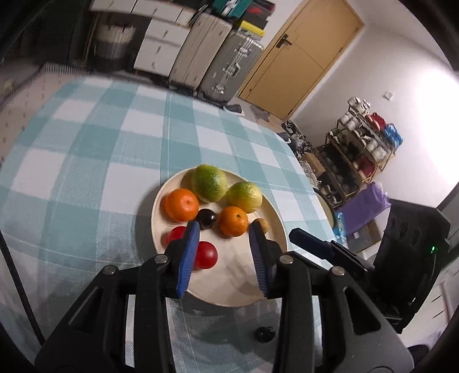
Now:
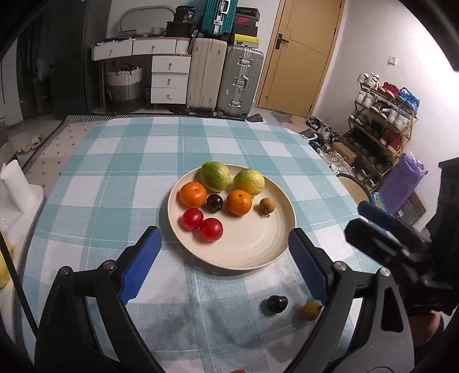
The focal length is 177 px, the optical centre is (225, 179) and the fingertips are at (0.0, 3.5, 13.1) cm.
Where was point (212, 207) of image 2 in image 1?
[203, 225]
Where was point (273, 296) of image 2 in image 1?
[261, 327]
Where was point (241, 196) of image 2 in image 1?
[239, 216]
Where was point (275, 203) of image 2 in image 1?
[268, 226]
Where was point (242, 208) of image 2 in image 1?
[238, 231]
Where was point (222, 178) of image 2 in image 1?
[219, 190]
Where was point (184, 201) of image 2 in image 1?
[170, 212]
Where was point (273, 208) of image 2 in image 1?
[266, 231]
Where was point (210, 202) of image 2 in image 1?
[202, 219]
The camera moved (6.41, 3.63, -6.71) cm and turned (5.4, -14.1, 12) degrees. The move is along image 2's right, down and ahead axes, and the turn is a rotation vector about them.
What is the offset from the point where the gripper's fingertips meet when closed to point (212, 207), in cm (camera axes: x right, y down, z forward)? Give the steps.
In image 1: (203, 225)
Lens distortion: small
With the camera's turn undone = (203, 225) rotated by (-5.4, 14.1, -12) degrees = (259, 243)
Shift in x = 259 − 212 = 47 px
Pixels from centre = 259 − 225 = 34 px
Depth = (focal length × move right − pixels from centre × move ahead) / shift = (177 × 6.41 − 34 × (-6.71)) / 47 = (1134.57 − (-228.14)) / 47 = 1362.71 / 47 = 29.0 cm
Right of the camera = (x − centre x) × depth / focal length = (212 − 225) × 29.0 / 177 = -2.1 cm
Down from the camera = (y − centre y) × depth / focal length = (207 − 179) × 29.0 / 177 = 4.6 cm
Offset = (right, down, depth) − fingertips = (-2.1, 4.6, 29.0) − (0.0, 3.5, 13.1) = (-2.1, 1.1, 15.9) cm
Between the fingers? no
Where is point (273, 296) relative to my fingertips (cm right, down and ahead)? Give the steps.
In image 1: (261, 327)
Lens distortion: too large to triangulate
Depth ≈ 19.6 cm
Right of the camera ≈ 6.5 cm
Down from the camera ≈ 15.9 cm
Offset = (right, down, depth) − fingertips = (6.5, 15.9, 19.6) − (0.0, 3.5, 13.1) = (6.5, 12.4, 6.5) cm
Between the fingers? no
